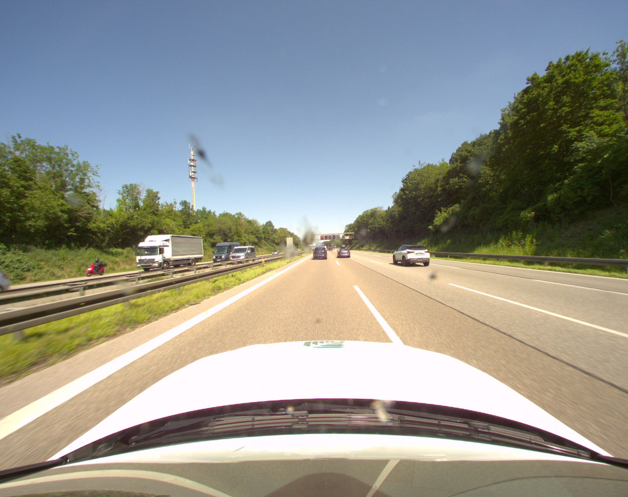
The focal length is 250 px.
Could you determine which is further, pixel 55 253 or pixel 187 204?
pixel 187 204

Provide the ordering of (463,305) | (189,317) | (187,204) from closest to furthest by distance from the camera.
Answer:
(189,317)
(463,305)
(187,204)

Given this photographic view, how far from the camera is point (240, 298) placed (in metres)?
7.77

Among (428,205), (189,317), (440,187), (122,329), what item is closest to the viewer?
(122,329)

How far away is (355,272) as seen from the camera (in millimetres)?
15228

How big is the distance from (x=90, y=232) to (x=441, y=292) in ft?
142

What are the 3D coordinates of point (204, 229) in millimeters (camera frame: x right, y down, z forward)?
(-27330, -4738, 63733)

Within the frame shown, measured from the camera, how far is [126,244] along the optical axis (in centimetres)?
4059

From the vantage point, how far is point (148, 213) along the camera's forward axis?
5300cm

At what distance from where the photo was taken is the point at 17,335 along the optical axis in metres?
3.96

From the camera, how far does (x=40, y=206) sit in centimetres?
2667

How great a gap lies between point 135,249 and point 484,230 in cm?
5034

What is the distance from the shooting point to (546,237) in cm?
2081

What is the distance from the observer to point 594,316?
197 inches

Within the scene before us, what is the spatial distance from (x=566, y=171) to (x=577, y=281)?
19.7 m

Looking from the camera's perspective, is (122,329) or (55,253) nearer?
(122,329)

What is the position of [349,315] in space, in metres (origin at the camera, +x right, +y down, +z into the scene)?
(0.81, 1.47, 5.61)

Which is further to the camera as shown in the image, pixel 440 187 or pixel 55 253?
pixel 440 187

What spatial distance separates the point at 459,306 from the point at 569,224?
22.8 meters

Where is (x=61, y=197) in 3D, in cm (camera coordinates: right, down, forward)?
(-2955, -586, 3015)

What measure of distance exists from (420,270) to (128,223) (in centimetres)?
4184

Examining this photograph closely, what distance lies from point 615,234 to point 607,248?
159 centimetres

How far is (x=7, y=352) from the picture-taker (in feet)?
11.0
